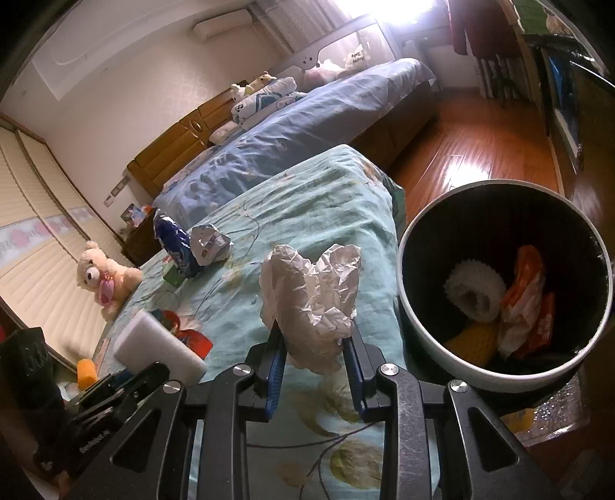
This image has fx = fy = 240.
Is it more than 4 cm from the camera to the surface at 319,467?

yes

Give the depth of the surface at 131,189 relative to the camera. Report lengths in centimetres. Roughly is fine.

191 cm

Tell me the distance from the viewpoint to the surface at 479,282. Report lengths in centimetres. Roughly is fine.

21 cm

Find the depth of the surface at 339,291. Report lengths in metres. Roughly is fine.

0.11 m

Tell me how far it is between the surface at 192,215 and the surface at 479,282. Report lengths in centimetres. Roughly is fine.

66 cm

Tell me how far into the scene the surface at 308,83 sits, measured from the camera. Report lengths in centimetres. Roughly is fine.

184 cm

